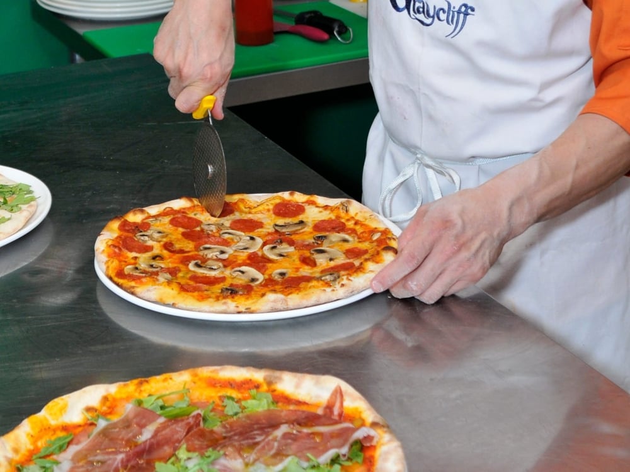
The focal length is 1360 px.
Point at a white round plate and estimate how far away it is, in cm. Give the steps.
Pixel: (237, 317)
Opposite edges: (114, 292), (371, 289)
Apparent size = √((371 - 114)² + (292 - 289)²) = 257 px
True size ≈ 25.2 cm
Distance = focal length × true size / apparent size = 1360 × 25.2 / 257 = 133.4 cm
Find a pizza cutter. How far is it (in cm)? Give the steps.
Pixel: (209, 160)
Opposite edges: (204, 97), (213, 216)
Apparent size = √((213 - 204)² + (216 - 97)²) = 119 px
True size ≈ 13.4 cm
Distance = focal length × true size / apparent size = 1360 × 13.4 / 119 = 153.1 cm
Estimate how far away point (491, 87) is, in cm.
151.4
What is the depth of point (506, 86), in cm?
150.7
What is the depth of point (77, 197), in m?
1.586
